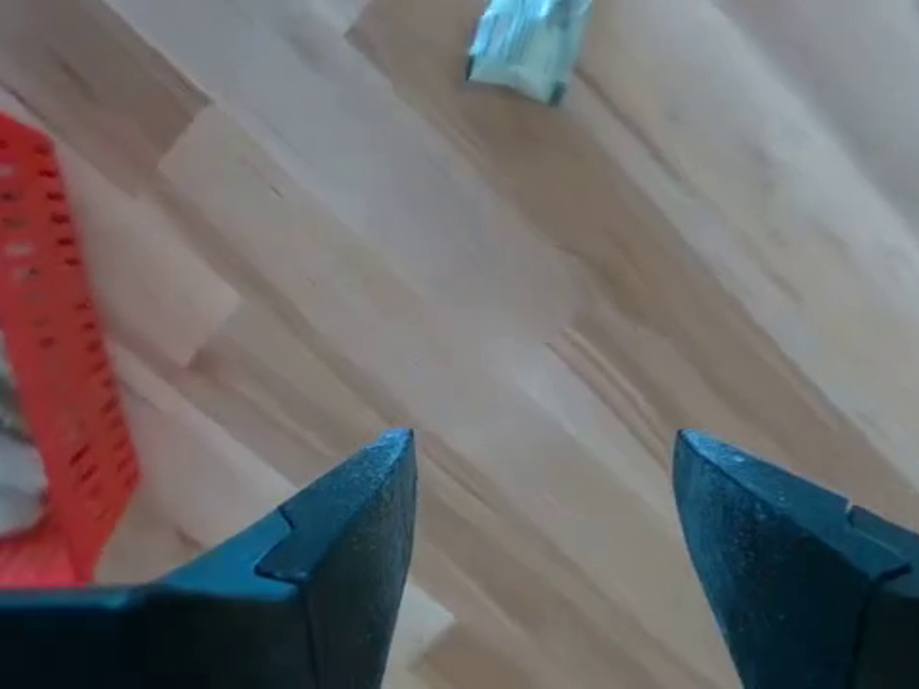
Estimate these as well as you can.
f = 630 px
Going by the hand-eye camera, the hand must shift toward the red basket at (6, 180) up.
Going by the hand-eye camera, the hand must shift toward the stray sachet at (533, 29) up.
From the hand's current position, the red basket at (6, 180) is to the left.
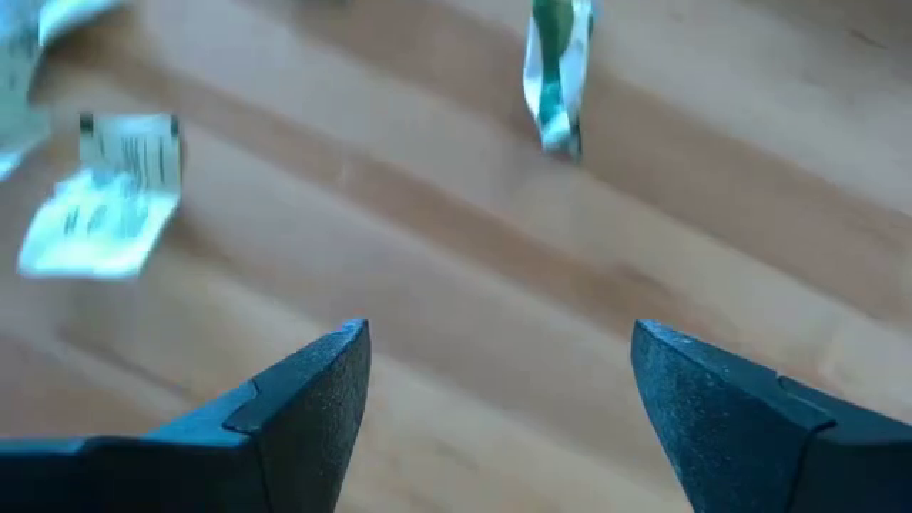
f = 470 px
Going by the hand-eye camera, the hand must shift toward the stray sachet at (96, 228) up.
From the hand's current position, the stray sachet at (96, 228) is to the left.
